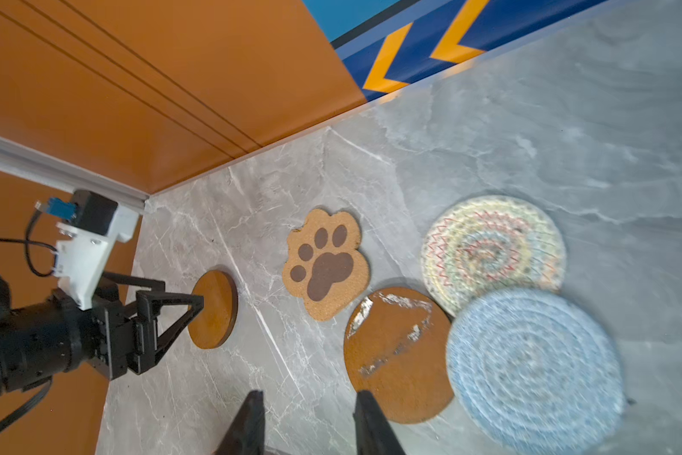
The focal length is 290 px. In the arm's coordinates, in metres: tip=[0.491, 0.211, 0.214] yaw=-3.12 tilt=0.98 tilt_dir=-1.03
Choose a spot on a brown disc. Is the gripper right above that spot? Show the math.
Brown disc: pixel (396, 333)
Spot straight below the gripper: (444, 369)
Error right in the image: about -0.037 m
Error up in the image: about 0.029 m
Image right, in the arm's axes = (cos(yaw), sin(yaw)) = (cos(-3.12), sin(-3.12)) = (-1.000, -0.022)
Image up, in the arm's axes = (-sin(yaw), cos(yaw)) = (0.022, -1.000)
Move = error right * image right + error up * image up = -0.037 * (-1.000, -0.022) + 0.029 * (0.022, -1.000) = (0.038, -0.028) m
Goal = tip + move = (0.491, 0.211) + (0.038, -0.028) = (0.529, 0.183) m
Distance to move = sqrt(0.038^2 + (-0.028)^2) = 0.047 m
Lined up (within 0.02 m)? 0.047 >= 0.02, so no
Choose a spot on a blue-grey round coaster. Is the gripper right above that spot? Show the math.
Blue-grey round coaster: pixel (533, 365)
Spot straight below the gripper: (444, 369)
Error right in the image: about 0.061 m
Error up in the image: about 0.005 m
Image right, in the arm's axes = (cos(yaw), sin(yaw)) = (cos(-3.12), sin(-3.12)) = (-1.000, -0.022)
Image up, in the arm's axes = (-sin(yaw), cos(yaw)) = (0.022, -1.000)
Move = error right * image right + error up * image up = 0.061 * (-1.000, -0.022) + 0.005 * (0.022, -1.000) = (-0.061, -0.006) m
Goal = tip + move = (0.491, 0.211) + (-0.061, -0.006) = (0.430, 0.205) m
Distance to move = sqrt((-0.061)^2 + (-0.006)^2) = 0.061 m
Lined up (within 0.02 m)? 0.061 >= 0.02, so no
